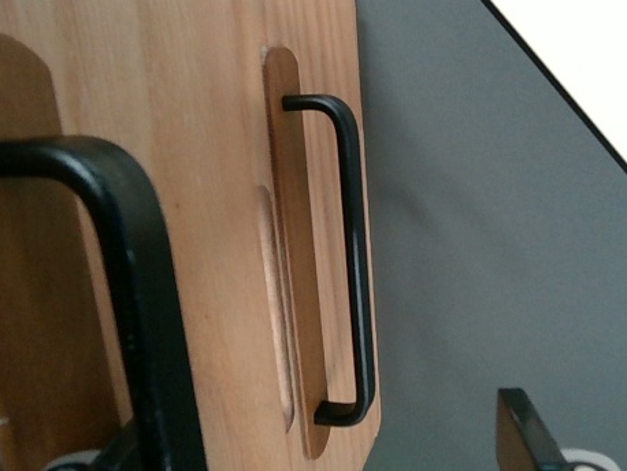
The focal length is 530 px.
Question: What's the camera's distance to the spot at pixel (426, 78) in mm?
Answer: 340 mm

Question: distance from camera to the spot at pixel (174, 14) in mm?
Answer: 174 mm

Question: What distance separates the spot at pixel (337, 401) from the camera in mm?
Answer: 312 mm

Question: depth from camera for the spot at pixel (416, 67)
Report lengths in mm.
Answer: 341 mm

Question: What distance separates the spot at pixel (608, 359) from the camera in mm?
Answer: 343 mm

